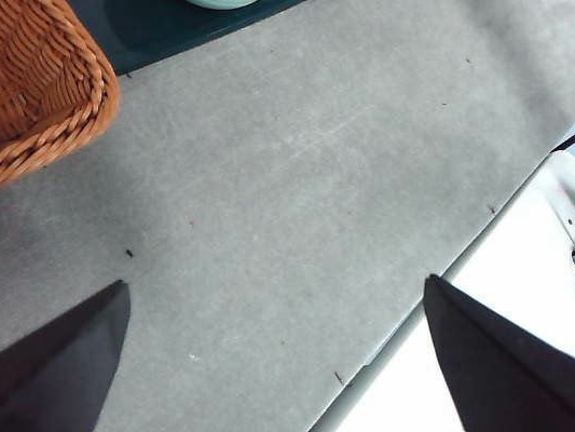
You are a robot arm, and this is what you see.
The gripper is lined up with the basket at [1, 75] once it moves 6.5 in left and 0.9 in up.
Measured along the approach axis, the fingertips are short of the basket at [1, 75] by 7.4 in.
